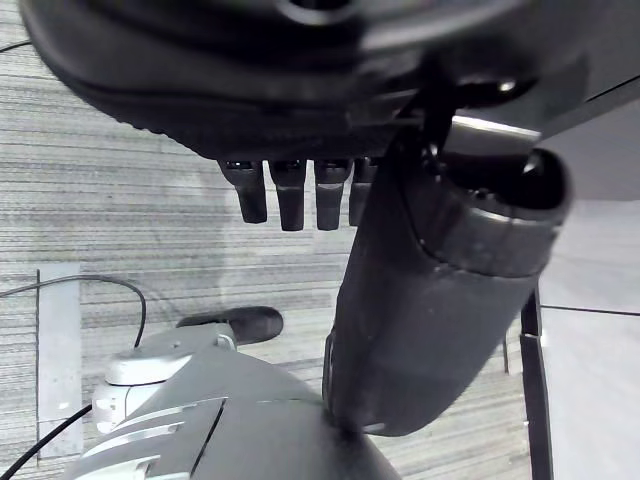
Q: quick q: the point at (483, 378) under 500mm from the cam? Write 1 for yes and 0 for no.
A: 0
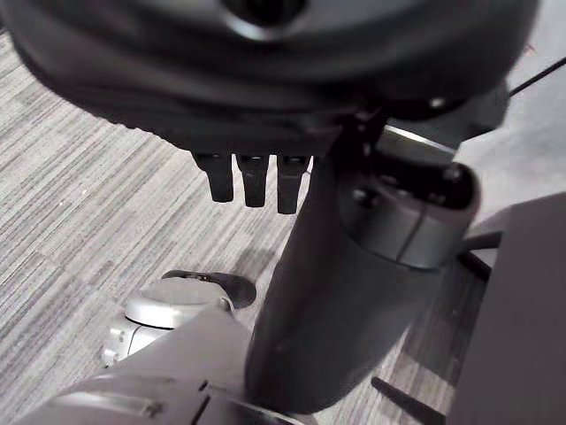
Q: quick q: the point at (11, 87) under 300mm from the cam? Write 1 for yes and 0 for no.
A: 0
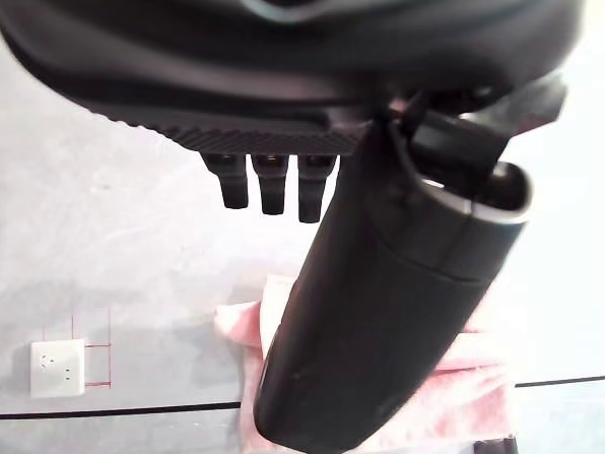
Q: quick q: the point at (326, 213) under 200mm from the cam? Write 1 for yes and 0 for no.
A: 1
